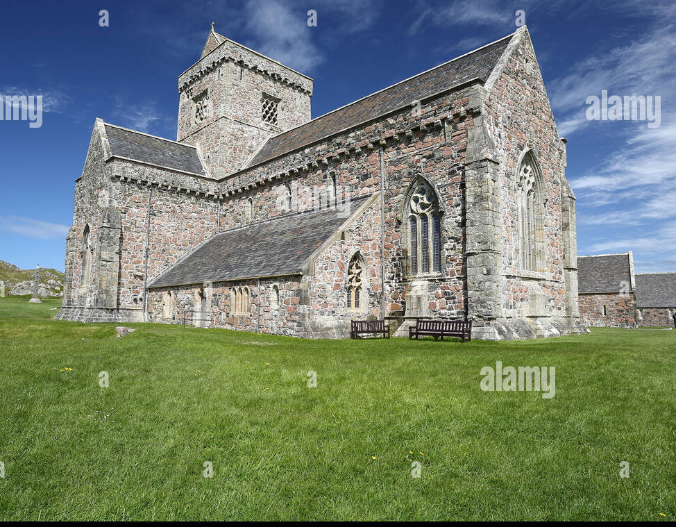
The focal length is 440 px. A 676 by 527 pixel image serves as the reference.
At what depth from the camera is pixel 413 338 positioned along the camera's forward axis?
56.3ft

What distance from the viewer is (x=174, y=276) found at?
2690 cm

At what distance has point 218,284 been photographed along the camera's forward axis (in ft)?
72.2

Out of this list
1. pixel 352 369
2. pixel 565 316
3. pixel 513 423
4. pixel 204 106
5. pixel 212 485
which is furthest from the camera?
pixel 204 106

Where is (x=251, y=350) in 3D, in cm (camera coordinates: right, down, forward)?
(-237, 236, 1215)

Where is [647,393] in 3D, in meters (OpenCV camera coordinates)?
(5.55, 2.30, 8.49)

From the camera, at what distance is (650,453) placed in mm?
6178

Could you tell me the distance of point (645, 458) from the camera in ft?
19.8

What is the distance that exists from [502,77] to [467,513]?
60.9 ft

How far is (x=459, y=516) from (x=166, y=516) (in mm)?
2888

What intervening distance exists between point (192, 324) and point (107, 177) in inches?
466

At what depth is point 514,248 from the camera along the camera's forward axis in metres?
18.8

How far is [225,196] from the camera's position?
104 ft

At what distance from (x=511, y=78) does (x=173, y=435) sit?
19863mm

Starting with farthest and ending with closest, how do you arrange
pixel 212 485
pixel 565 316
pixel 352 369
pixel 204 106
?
pixel 204 106 → pixel 565 316 → pixel 352 369 → pixel 212 485

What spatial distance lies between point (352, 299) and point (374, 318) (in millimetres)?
1328

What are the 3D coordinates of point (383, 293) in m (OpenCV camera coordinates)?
(2.00, 1.29, 20.15)

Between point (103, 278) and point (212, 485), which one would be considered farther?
point (103, 278)

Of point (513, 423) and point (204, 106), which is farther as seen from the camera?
point (204, 106)

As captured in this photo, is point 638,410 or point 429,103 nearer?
point 638,410

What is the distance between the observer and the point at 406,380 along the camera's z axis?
925 cm

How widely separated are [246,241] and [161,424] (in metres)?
19.4

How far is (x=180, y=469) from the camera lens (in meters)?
5.27
